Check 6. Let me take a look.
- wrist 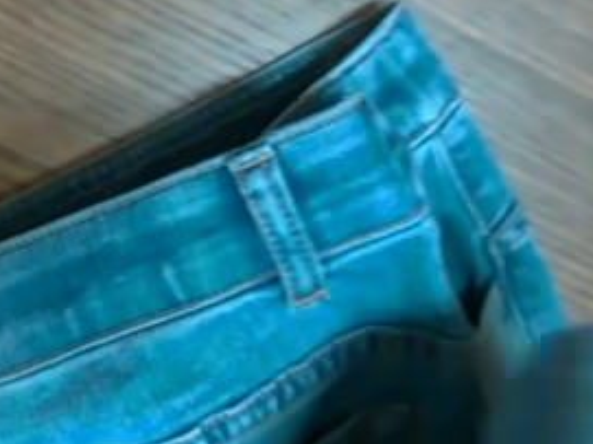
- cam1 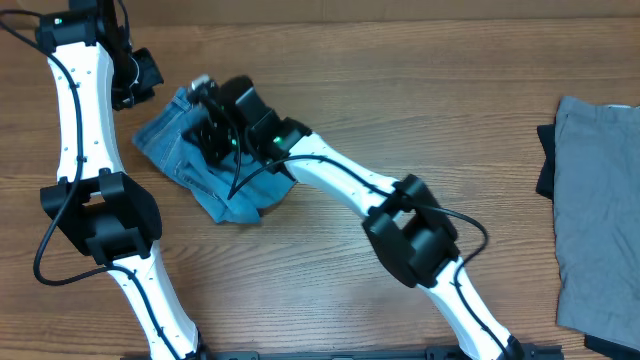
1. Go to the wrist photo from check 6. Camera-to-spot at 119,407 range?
Around 21.5 cm
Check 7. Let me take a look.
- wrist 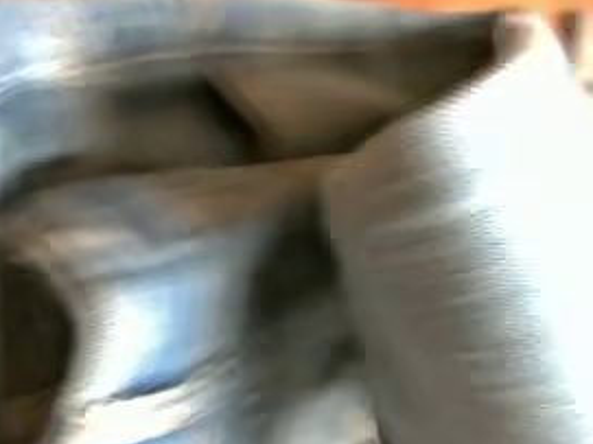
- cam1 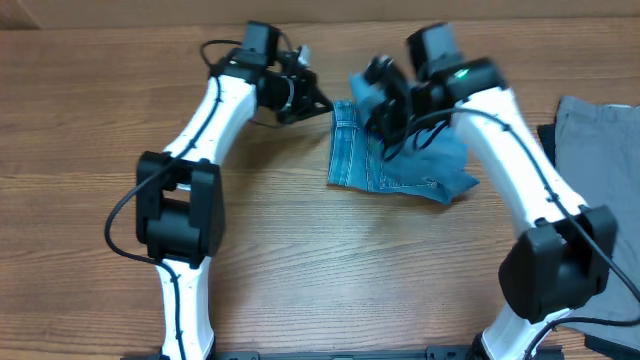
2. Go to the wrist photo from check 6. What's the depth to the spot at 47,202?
Around 23.6 cm
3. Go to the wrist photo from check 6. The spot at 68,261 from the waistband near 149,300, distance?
Around 2.7 cm
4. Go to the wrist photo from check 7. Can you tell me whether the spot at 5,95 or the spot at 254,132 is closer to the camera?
The spot at 5,95
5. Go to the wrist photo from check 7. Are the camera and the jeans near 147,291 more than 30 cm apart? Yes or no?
No
